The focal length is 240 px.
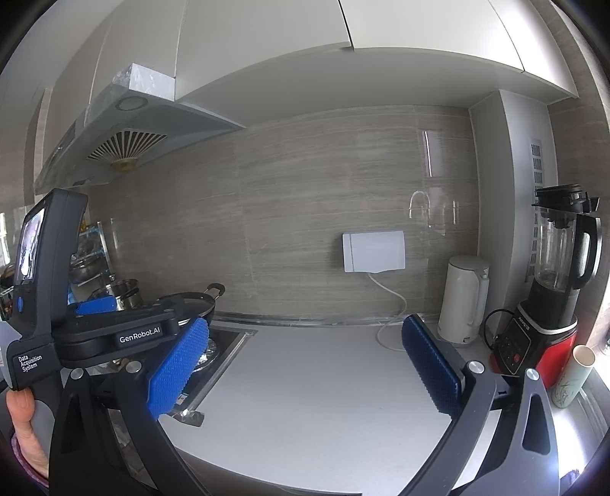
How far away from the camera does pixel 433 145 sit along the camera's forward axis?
22.88 inches

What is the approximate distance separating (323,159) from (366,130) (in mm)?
161

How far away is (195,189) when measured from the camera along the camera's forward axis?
788 mm

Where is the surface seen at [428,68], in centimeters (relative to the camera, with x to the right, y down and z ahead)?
(24.5, -36.1, 31.0)

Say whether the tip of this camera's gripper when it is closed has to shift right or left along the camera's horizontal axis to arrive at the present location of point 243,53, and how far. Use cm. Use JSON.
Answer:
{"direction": "left", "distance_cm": 11.2}

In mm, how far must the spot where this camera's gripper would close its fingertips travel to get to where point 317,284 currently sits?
656

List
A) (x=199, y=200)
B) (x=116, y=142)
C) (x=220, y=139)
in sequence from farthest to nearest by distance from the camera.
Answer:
(x=199, y=200) → (x=220, y=139) → (x=116, y=142)

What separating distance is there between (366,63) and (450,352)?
0.464 m

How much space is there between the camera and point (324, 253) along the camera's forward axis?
746mm

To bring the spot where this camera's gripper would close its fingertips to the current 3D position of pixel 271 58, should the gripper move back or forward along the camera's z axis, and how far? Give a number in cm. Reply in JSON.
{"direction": "forward", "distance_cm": 16.4}

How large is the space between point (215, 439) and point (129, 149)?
0.878 metres

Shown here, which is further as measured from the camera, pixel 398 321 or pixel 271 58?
pixel 398 321

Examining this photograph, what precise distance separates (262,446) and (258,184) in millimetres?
727

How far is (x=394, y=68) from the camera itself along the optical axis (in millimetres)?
331

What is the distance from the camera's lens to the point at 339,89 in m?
0.457

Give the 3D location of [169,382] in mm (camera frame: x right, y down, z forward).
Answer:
(-55, 53, 72)

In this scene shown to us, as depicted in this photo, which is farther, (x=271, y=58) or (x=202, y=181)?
(x=202, y=181)

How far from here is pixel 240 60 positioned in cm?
30.6

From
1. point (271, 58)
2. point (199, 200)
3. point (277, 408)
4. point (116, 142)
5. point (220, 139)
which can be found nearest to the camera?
point (271, 58)

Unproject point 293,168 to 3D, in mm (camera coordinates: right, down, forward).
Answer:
(-35, -255, 696)

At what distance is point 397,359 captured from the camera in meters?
0.575

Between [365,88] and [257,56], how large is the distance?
0.284 metres

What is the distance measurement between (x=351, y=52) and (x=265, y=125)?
44.8cm

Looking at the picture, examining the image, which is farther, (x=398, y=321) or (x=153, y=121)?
(x=398, y=321)

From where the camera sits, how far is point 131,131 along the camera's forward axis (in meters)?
0.501

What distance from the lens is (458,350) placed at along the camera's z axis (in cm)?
54.0

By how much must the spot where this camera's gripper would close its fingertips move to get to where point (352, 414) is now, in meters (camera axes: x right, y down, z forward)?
(0.105, 0.323, 0.290)
